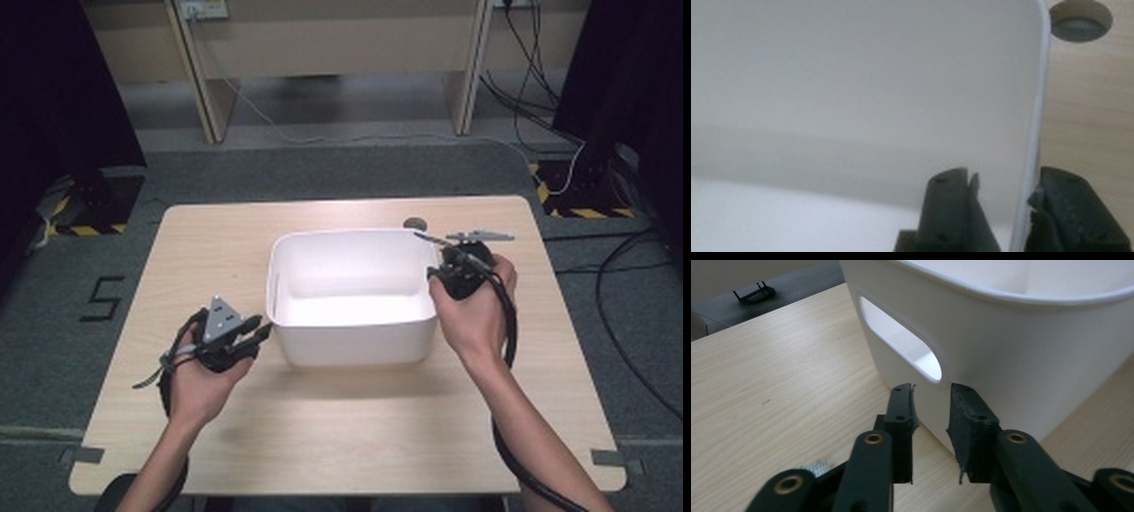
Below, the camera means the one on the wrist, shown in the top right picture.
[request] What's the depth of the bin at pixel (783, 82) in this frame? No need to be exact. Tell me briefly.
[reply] Approximately 10 inches.
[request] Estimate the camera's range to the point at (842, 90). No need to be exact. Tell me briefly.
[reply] 9 inches.
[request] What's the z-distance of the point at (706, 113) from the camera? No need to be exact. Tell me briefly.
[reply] Depth: 11 inches.
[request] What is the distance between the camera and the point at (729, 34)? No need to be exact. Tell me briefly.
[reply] Maybe 9 inches.
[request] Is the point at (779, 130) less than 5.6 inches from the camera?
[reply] no
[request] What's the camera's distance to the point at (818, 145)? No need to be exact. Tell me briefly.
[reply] Its depth is about 11 inches.
